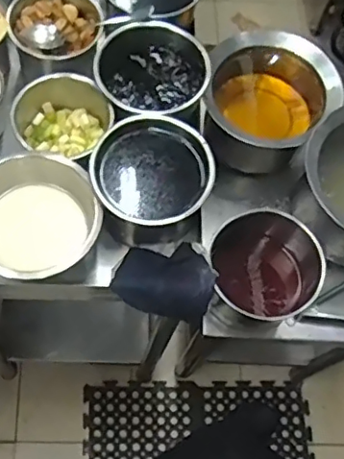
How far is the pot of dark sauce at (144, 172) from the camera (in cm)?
76.5
